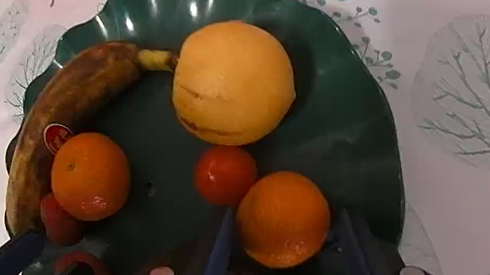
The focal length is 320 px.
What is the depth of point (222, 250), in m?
0.094
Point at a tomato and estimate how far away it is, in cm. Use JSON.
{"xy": [224, 168], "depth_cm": 13.2}
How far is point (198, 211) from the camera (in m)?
0.154
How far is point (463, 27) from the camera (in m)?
0.158
